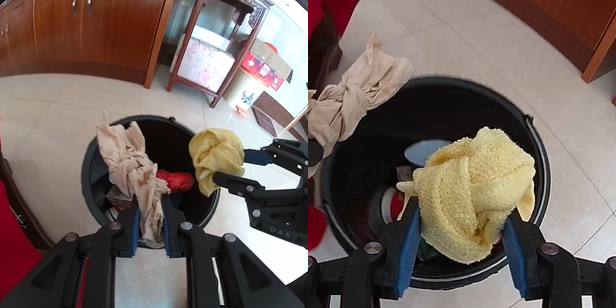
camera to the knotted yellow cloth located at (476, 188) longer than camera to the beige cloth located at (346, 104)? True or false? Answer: False.
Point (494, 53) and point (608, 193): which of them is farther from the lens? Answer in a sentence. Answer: When point (494, 53) and point (608, 193) are compared by camera distance, the farther is point (494, 53).
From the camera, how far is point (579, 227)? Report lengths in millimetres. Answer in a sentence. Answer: The distance from the camera to point (579, 227) is 457 mm.
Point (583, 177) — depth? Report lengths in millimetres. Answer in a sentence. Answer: The camera is separated from point (583, 177) by 510 mm.
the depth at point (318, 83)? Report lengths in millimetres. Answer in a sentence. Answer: In this image, the depth of point (318, 83) is roughly 469 mm.
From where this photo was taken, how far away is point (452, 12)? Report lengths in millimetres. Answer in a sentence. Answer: In camera coordinates, point (452, 12) has a depth of 765 mm.
